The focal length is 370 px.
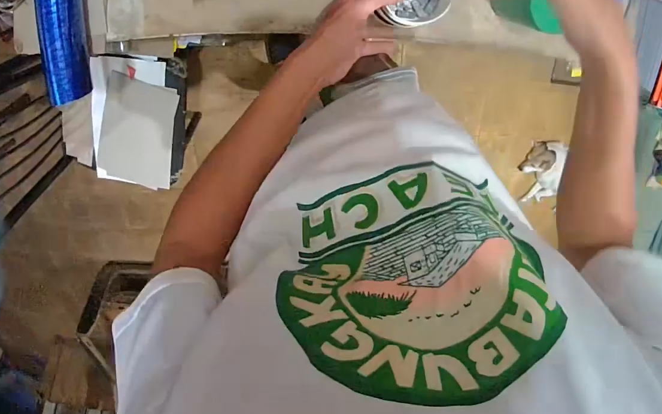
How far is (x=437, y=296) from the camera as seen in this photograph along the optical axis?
241 millimetres

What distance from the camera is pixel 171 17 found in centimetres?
45.4

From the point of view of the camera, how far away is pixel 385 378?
0.193 m

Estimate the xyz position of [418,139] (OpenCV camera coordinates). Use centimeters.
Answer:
(7.8, -5.9, 31.8)

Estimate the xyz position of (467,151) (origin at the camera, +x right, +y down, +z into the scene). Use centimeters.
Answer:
(12.4, -4.8, 31.7)

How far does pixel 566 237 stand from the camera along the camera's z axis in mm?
352

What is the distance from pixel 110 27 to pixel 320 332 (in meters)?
0.536

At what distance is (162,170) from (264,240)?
78.1 centimetres

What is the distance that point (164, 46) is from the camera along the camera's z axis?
719 mm

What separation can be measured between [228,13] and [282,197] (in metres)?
0.317

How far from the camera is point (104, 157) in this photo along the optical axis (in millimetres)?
904

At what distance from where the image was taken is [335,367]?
0.200 m

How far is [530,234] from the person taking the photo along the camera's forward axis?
27.5cm

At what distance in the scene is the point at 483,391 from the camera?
179 millimetres

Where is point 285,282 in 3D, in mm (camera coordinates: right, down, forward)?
(-33, 56, 266)
